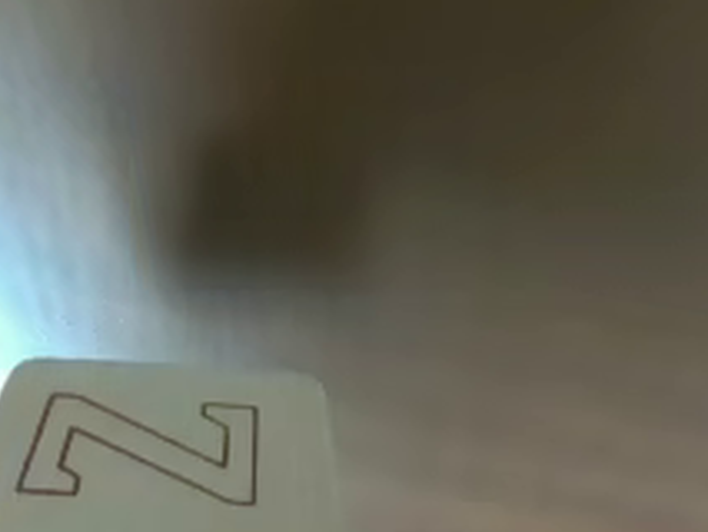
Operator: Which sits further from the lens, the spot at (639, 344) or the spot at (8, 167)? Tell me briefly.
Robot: The spot at (639, 344) is deeper.
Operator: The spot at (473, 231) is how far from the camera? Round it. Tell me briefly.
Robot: Roughly 6 in from the viewpoint.
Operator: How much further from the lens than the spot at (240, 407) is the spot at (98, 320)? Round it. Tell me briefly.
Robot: Something like 2 in.
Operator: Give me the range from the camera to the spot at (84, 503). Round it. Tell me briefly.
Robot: Approximately 3 in.
